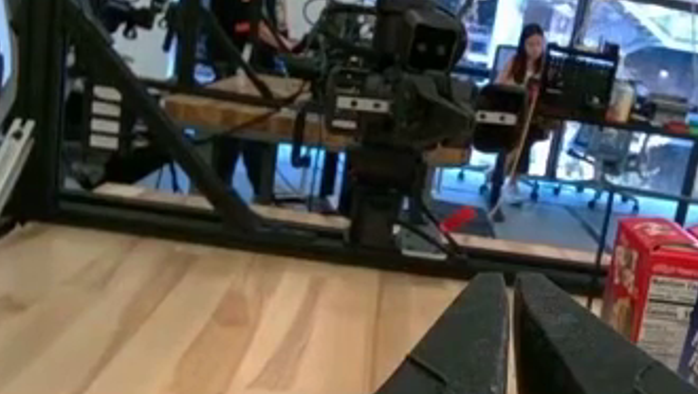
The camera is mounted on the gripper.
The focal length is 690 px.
Estimate the distance from the camera to the point at <493, 384>. Answer in a sentence.
=> The point at <493, 384> lies at roughly 6.8 centimeters from the camera.
How far is the point at <256, 248> from me, looking through this camera? Answer in a sentence.
=> From the viewpoint of this photo, the point at <256, 248> is 77.3 centimeters away.
Less than 100 centimeters from the camera: is that where the point at <106, 79> is? (Y/N)
=> Y
depth from camera for the point at <430, 293>
Answer in a sentence.
=> Along the camera's viewing axis, the point at <430, 293> is 71.1 centimeters out.
What's the straight distance from the point at <256, 248> over to the point at <493, 384>? Answer in a sentence.
=> The distance separating the point at <256, 248> and the point at <493, 384> is roughly 71.4 centimeters.
